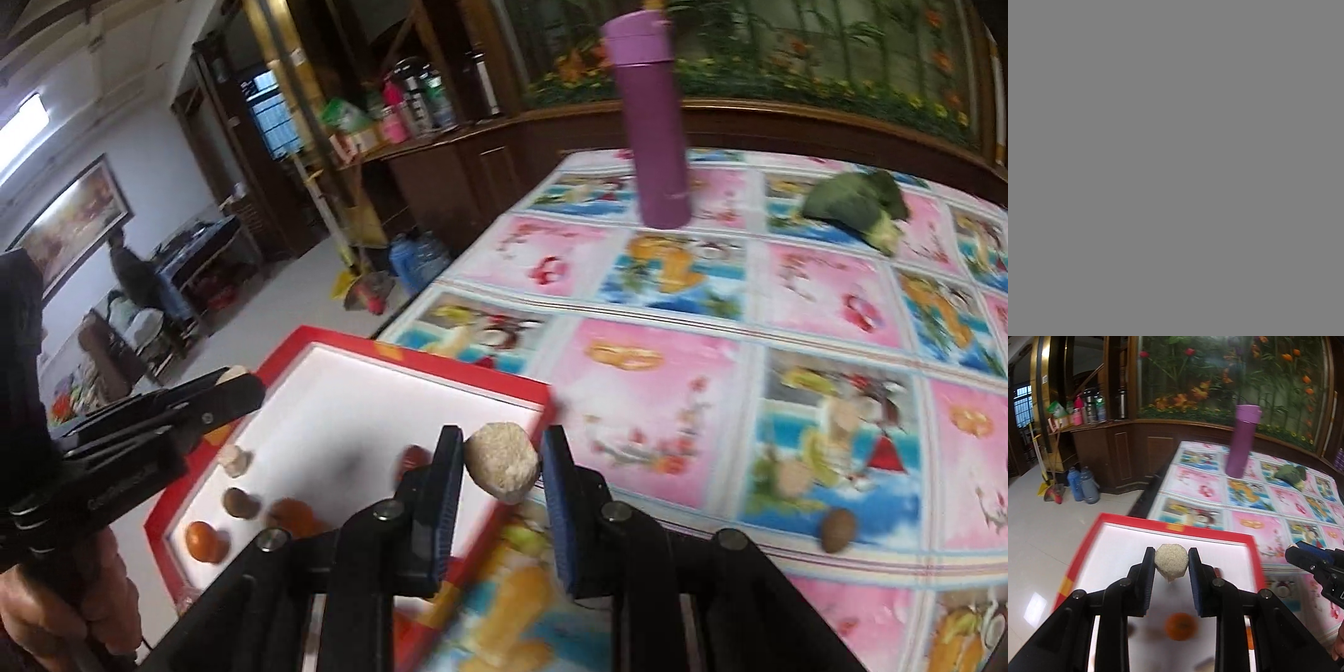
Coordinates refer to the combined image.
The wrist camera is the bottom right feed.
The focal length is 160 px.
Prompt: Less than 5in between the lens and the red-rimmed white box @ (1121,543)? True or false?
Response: False

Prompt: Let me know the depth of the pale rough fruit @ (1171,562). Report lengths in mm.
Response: The camera is 110mm from the pale rough fruit @ (1171,562).

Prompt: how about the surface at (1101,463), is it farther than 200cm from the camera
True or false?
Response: False

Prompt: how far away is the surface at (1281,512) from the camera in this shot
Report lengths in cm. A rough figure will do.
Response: Approximately 34cm.

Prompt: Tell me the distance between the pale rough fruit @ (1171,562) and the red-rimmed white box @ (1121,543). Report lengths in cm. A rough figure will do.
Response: The distance is about 15cm.

